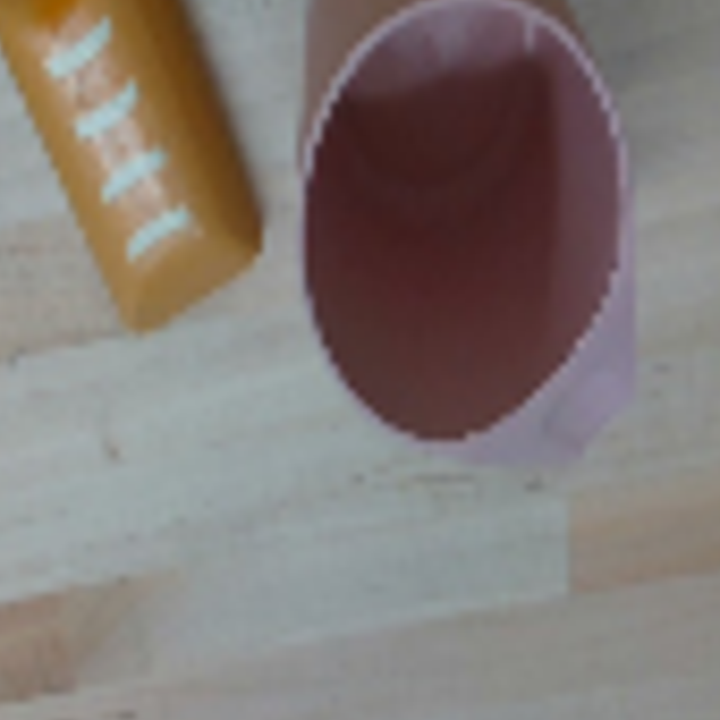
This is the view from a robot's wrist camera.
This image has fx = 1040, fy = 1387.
Operator: Which is closer to the camera if you compare the point at [300, 4] and the point at [131, 707]?
Robot: point at [300, 4]
Operator: I need to know which of the point at [614, 588] and the point at [478, 122] is farther from the camera.
Robot: point at [614, 588]
Operator: From the point at [131, 707], how far is the point at [334, 504] in inches? Leave out the unit.
Robot: 4.3
Operator: How far from the camera would you say the point at [334, 504] is in inches? Leave out the unit.
Robot: 15.2
Operator: Camera-to-point at [690, 165] range in inches? Leave out the unit.
Robot: 13.5
